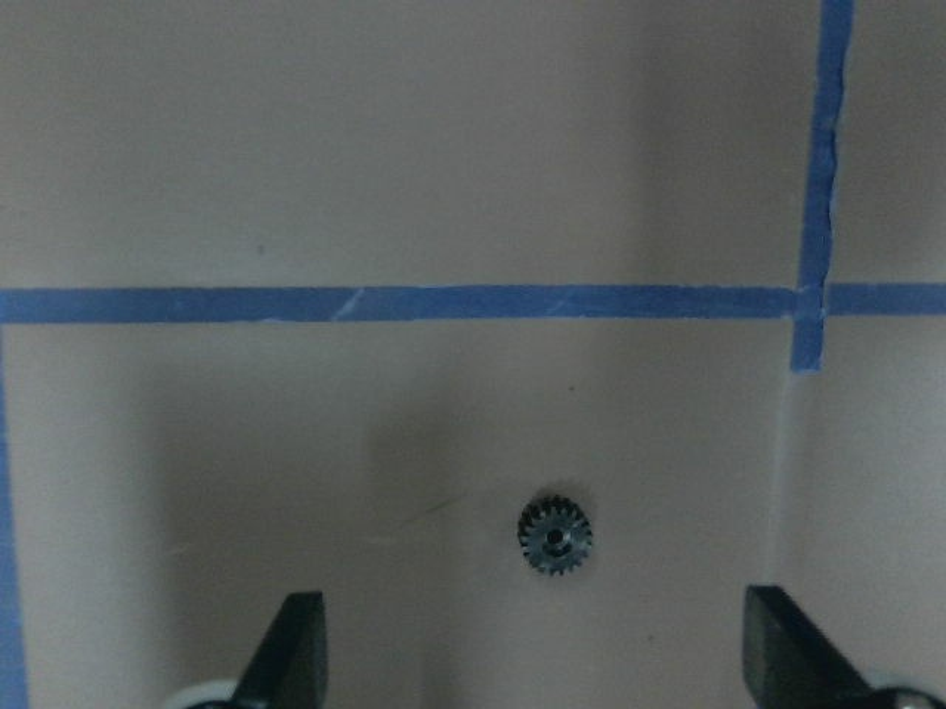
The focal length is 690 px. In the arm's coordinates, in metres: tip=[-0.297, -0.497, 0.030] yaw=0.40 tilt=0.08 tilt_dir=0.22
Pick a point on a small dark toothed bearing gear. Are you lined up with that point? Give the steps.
Small dark toothed bearing gear: pixel (555, 533)
Where the gripper would land: (505, 521)
Gap right in the picture ≈ 0.016 m
Gap up in the picture ≈ -0.003 m
Picture right, in the arm's axes = (cos(yaw), sin(yaw)) = (cos(0.40), sin(0.40)) = (0.921, 0.389)
Picture up, in the arm's axes = (-sin(yaw), cos(yaw)) = (-0.389, 0.921)
Move = gap right * picture right + gap up * picture up = 0.016 * (0.921, 0.389) + (-0.003) * (-0.389, 0.921) = (0.016, 0.003) m
Goal = tip + move = (-0.297, -0.497) + (0.016, 0.003) = (-0.281, -0.494) m
Length of the move = sqrt(0.016^2 + 0.003^2) = 0.016 m
Lined up (within 0.02 m)? 0.016 < 0.02, so yes
